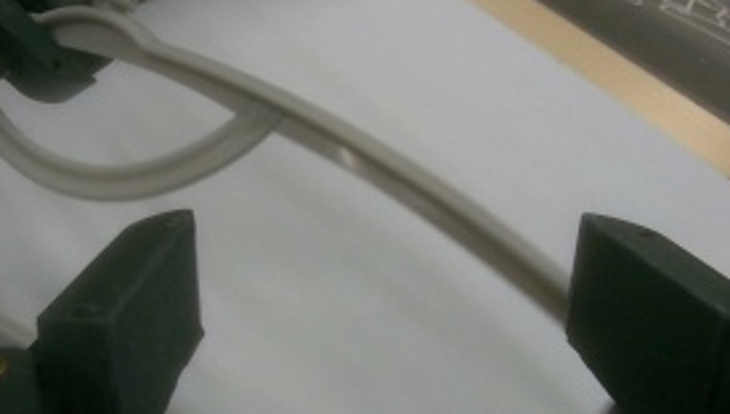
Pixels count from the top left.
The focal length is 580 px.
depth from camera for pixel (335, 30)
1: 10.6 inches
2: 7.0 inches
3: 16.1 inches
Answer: 3
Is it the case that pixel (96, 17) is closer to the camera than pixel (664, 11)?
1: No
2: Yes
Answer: 2
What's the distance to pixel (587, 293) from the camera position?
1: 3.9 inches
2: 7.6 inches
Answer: 1
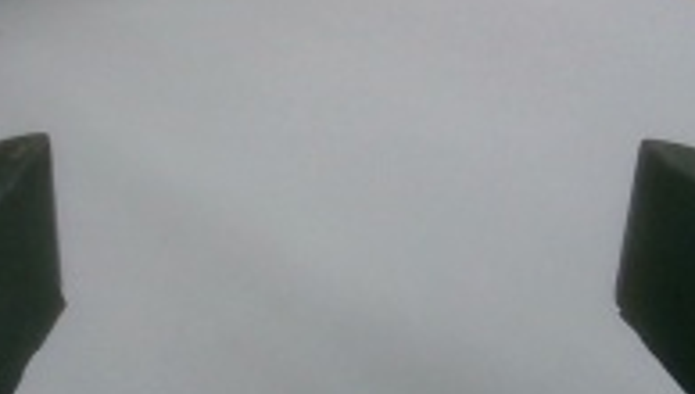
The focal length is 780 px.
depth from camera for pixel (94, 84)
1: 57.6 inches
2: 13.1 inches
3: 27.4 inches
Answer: 2
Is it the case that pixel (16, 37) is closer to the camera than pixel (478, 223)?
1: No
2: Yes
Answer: 1
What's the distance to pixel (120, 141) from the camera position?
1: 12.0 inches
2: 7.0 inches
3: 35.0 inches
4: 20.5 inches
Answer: 1
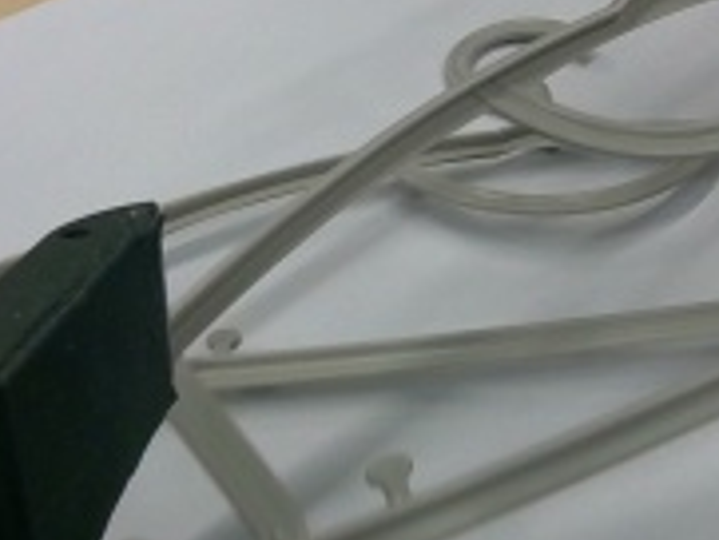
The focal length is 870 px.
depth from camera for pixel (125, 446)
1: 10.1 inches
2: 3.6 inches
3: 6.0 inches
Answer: 2
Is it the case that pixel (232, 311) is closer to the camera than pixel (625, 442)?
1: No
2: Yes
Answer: 1
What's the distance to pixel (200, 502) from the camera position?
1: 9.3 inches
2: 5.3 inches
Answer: 1
